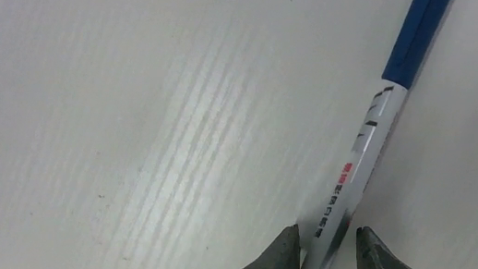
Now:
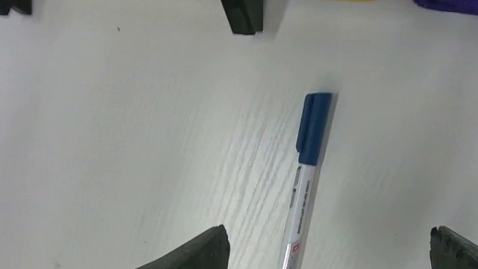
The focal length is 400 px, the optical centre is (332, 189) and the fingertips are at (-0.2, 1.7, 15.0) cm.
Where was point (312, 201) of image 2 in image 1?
[390, 143]
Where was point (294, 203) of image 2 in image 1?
[367, 145]
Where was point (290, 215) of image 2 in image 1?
[354, 163]
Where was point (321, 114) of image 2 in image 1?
[440, 6]
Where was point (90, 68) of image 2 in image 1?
out of view
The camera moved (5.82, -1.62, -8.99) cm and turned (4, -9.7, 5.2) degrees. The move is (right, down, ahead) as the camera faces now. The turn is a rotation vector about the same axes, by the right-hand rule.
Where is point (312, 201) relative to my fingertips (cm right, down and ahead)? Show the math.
Same point in image 1: (390, 143)
Lens distortion: small
Without the rotation = (390, 143) rotated by (-4, 9.7, -5.2) degrees = (458, 162)
Parallax in x = 458 − 312 = 146 px
Pixels from centre = 458 − 332 = 126 px
Depth = (focal length × move right − pixels from centre × move ahead) / parallax = (400 × 5.82 − 126 × (-8.99)) / 146 = (2328 − (-1132.74)) / 146 = 3460.74 / 146 = 23.7 cm
Right of the camera = (x − centre x) × depth / focal length = (312 − 332) × 23.7 / 400 = -1.2 cm
Down from the camera = (y − centre y) × depth / focal length = (201 − 189) × 23.7 / 400 = 0.7 cm
Offset = (right, down, depth) − fingertips = (-1.2, 0.7, 23.7) − (-0.2, 1.7, 15.0) = (-1.0, -1.0, 8.7) cm
Between the fingers? no
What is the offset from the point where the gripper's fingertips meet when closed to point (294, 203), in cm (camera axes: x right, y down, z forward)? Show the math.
Same point in image 1: (367, 145)
Lens distortion: small
Without the rotation = (367, 145) rotated by (-4, 9.7, -5.2) degrees = (433, 166)
Parallax in x = 433 − 294 = 139 px
Pixels from centre = 433 − 332 = 101 px
Depth = (focal length × move right − pixels from centre × move ahead) / parallax = (400 × 5.82 − 101 × (-8.99)) / 139 = (2328 − (-907.99)) / 139 = 3235.99 / 139 = 23.3 cm
Right of the camera = (x − centre x) × depth / focal length = (294 − 332) × 23.3 / 400 = -2.2 cm
Down from the camera = (y − centre y) × depth / focal length = (203 − 189) × 23.3 / 400 = 0.8 cm
Offset = (right, down, depth) − fingertips = (-2.2, 0.8, 23.3) − (-0.2, 1.7, 15.0) = (-2.0, -0.9, 8.3) cm
Between the fingers? no
